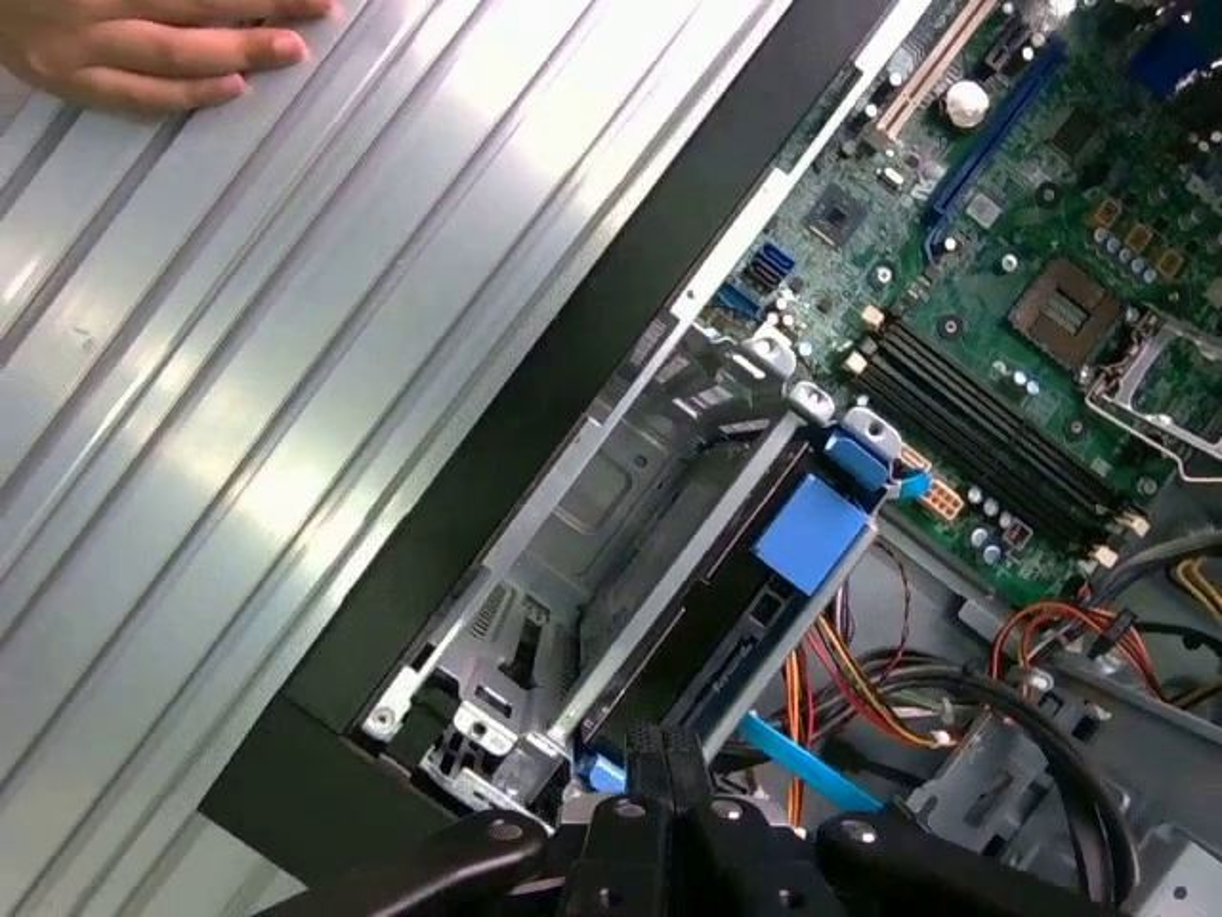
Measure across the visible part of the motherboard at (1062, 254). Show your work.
True span ≈ 21.0 cm
Opposite edges: (903, 462), (1182, 98)
Span in pixels = √((1182 - 903)² + (462 - 98)²) = 459 px
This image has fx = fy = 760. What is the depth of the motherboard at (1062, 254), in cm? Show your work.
Distance from the camera = focal length × true span / span in pixels = 760 × 21.0 / 459 = 34.8 cm
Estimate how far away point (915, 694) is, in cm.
34.0
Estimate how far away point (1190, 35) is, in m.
0.33
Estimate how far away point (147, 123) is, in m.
0.34
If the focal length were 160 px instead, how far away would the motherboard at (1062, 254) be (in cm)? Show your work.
Distance from the camera = focal length × true span / span in pixels = 160 × 21.0 / 459 = 7.3 cm
